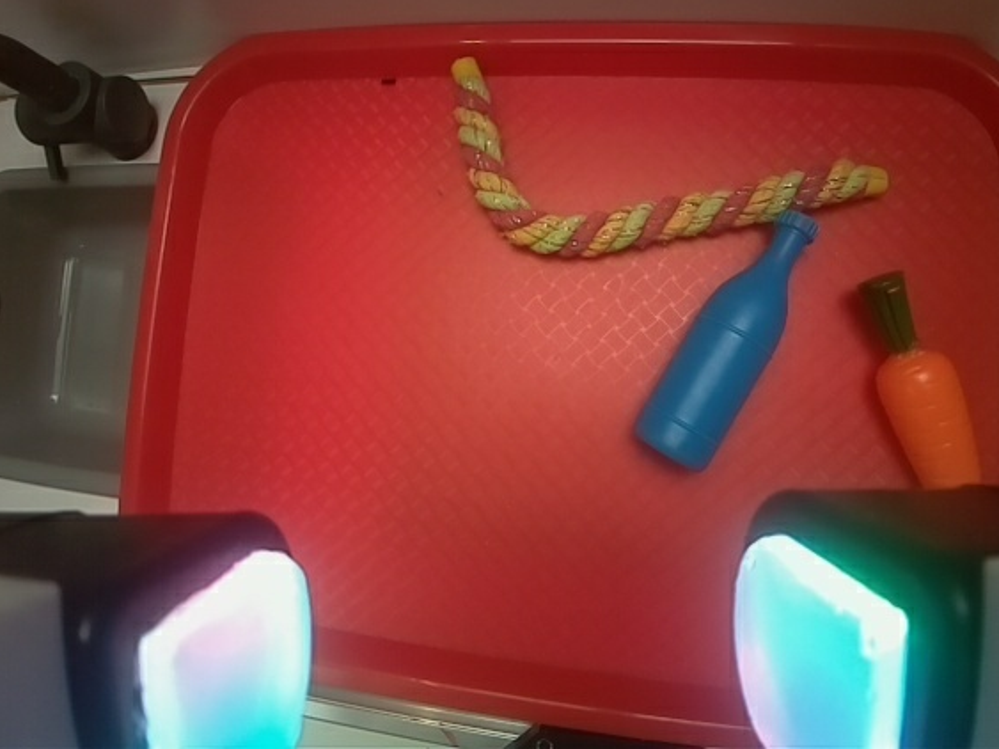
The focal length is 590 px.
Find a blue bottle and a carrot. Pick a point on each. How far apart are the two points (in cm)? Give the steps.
Blue bottle: at (723, 354), depth: about 22.0 cm
Carrot: at (923, 403), depth: about 21.1 cm
Difference across the image: about 7.7 cm
Depth difference = 22.0 - 21.1 = 0.9 cm
Total distance = sqrt(difference across the image^2 + depth difference^2) = sqrt(7.7^2 + 0.9^2) = 7.8 cm
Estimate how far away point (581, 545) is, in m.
0.246
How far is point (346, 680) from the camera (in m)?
0.244
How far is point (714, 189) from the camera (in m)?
0.251
